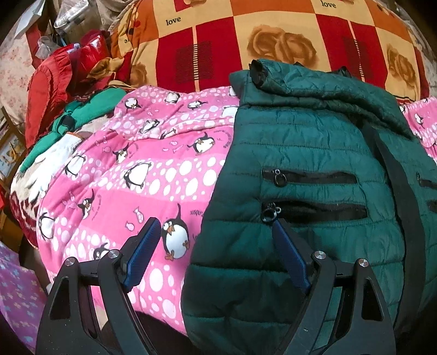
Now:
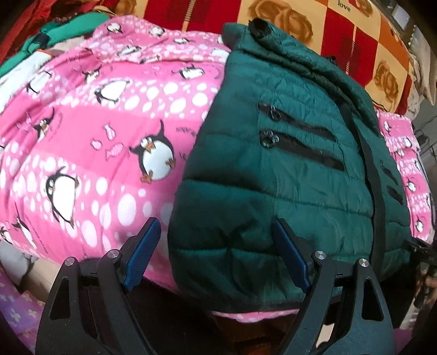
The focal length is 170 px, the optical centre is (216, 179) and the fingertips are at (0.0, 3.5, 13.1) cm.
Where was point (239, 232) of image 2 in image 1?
[234, 305]
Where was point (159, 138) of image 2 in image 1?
[177, 222]
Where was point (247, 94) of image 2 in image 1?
[249, 164]
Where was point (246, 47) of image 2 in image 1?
[249, 100]
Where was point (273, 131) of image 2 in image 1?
[277, 200]
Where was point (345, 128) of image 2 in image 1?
[369, 157]
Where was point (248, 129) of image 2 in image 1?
[248, 207]
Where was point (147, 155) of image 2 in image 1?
[169, 237]
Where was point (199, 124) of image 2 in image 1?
[205, 209]
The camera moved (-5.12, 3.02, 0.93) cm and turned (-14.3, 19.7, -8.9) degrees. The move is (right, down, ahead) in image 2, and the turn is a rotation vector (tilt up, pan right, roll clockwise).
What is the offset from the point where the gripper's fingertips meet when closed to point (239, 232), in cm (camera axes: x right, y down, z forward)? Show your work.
In image 1: (234, 305)
Lens distortion: noticeable, but triangulation still works here
With the camera's turn undone = (234, 305) rotated by (14.3, -19.7, 8.9) degrees = (161, 249)
Parallax in x = 161 - 239 = -78 px
Pixels from centre = 161 - 216 = -55 px
Depth = (focal length · move right - pixels from centre · move ahead) / parallax = (170 · (-5.12) - (-55) · 0.93) / (-78) = (-870.4 - (-51.15)) / (-78) = -819.25 / (-78) = 10.5 cm
Right of the camera = (x - centre x) · depth / focal length = (239 - 216) · 10.5 / 170 = 1.4 cm
Down from the camera = (y - centre y) · depth / focal length = (232 - 179) · 10.5 / 170 = 3.3 cm
Offset = (right, down, depth) - fingertips = (1.4, 3.3, 10.5) - (0.0, 3.5, 13.1) = (1.4, -0.2, -2.6) cm
If I closed now, would that point be between the fingertips? yes
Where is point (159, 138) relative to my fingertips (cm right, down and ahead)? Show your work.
In image 1: (177, 222)
Lens distortion: small
With the camera's turn undone = (177, 222) rotated by (14.3, -19.7, 8.9) degrees = (106, 169)
Parallax in x = 106 - 159 = -53 px
Pixels from centre = 106 - 216 = -110 px
Depth = (focal length · move right - pixels from centre · move ahead) / parallax = (170 · (-5.12) - (-110) · 0.93) / (-53) = (-870.4 - (-102.3)) / (-53) = -768.1 / (-53) = 14.5 cm
Right of the camera ≈ -5.2 cm
Down from the camera ≈ -3.7 cm
Offset = (right, down, depth) - fingertips = (-5.2, -3.7, 14.5) - (0.0, 3.5, 13.1) = (-5.2, -7.2, 1.4) cm
If I closed now, would that point be between the fingertips? no
